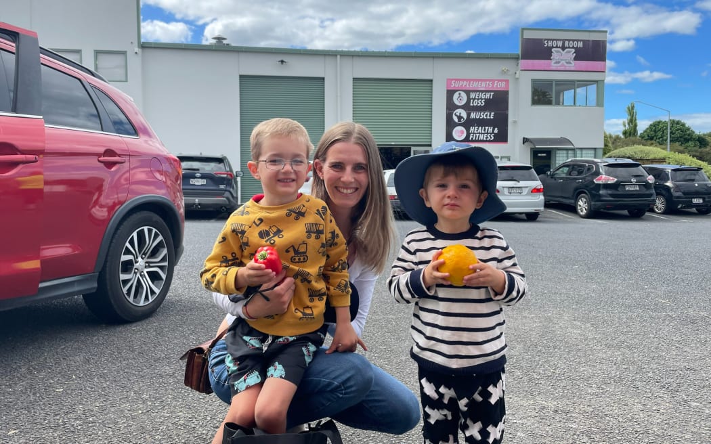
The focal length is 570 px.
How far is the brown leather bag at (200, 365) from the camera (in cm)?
211.3
